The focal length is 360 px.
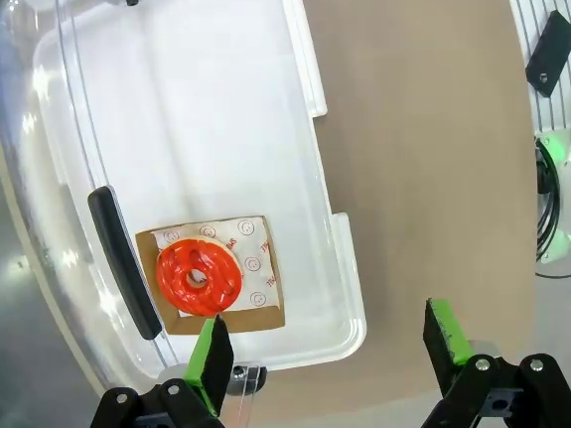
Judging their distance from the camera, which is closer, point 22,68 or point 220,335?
point 220,335

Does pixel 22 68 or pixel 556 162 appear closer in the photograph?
pixel 22 68

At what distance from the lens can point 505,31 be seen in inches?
12.34

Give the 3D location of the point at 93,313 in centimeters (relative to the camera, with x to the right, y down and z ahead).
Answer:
(-25.0, 12.9, 41.3)

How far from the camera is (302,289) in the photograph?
0.40 m

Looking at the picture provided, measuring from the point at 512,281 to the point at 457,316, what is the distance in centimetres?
8.9

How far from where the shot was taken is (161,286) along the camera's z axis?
373 millimetres

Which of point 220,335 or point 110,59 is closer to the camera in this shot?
point 220,335

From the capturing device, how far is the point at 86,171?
36.6 centimetres

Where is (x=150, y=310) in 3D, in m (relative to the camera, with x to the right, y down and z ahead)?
(-0.080, 0.057, 0.199)

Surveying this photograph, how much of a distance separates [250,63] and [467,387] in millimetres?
329

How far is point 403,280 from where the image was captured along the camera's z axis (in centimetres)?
40.2

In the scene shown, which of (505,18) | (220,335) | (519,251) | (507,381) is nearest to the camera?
(507,381)

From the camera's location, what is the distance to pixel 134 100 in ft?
1.13

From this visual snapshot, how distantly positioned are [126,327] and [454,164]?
440 millimetres

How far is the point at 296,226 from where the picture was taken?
380mm

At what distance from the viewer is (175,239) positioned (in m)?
0.37

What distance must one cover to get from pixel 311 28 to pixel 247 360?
377 millimetres

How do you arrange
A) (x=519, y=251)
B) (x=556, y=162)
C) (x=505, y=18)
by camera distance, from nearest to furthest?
(x=505, y=18) < (x=519, y=251) < (x=556, y=162)

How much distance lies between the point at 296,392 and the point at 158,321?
32.4cm

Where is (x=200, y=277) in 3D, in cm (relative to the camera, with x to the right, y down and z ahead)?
(-9.1, 6.7, 37.2)

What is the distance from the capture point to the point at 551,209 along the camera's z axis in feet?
1.56

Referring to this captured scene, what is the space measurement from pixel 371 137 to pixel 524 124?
19.0cm
